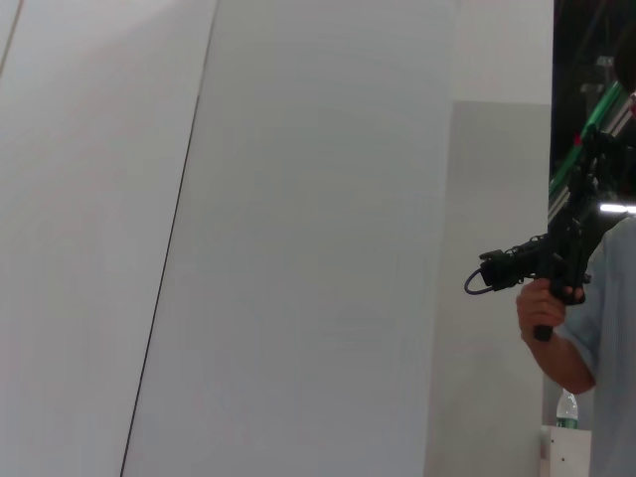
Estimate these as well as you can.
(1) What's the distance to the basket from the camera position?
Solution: Not found.
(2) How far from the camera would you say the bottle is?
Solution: ~2.03 metres.
